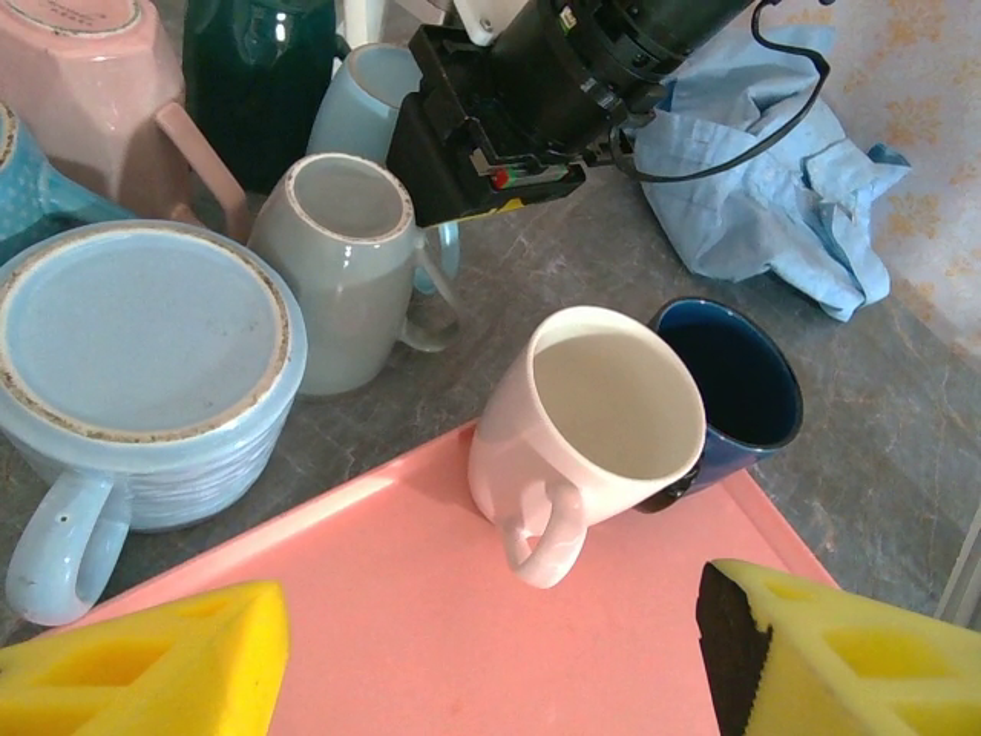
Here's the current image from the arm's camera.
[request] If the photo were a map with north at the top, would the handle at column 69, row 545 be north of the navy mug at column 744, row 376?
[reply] no
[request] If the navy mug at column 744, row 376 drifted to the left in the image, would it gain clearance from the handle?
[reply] no
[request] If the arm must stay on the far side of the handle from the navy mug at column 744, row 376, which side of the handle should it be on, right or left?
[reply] left
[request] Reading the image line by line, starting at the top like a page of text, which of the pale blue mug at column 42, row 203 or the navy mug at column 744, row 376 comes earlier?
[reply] the pale blue mug
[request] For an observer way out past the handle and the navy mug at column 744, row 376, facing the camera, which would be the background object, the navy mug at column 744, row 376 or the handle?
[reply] the handle
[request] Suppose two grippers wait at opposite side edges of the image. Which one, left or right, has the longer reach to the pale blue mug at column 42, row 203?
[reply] right
